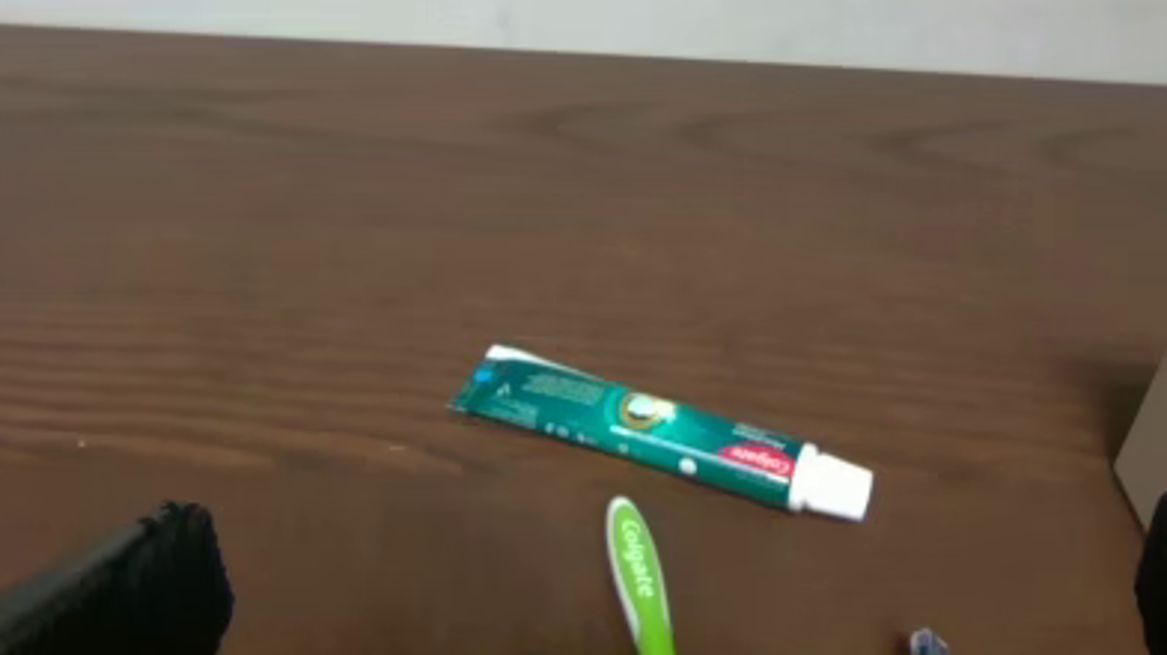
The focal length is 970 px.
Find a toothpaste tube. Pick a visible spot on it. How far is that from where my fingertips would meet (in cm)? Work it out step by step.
Where the fingertips would meet: at (648, 547), depth ≈ 9.5 cm
Toothpaste tube: at (528, 394), depth ≈ 33.4 cm
Ahead = object depth - fingertip depth = 33.4 - 9.5 = 23.9 cm
Right of the fingertips ≈ -4.4 cm
Down from the fingertips ≈ 3.1 cm
Distance = sqrt(ahead^2 + right^2 + down^2) = sqrt(23.9^2 + (-4.4)^2 + 3.1^2) = 24.5 cm
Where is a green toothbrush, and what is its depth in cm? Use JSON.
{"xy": [629, 534], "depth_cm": 28.0}
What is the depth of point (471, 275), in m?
0.408
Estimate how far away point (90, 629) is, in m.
0.074
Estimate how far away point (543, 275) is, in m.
0.412
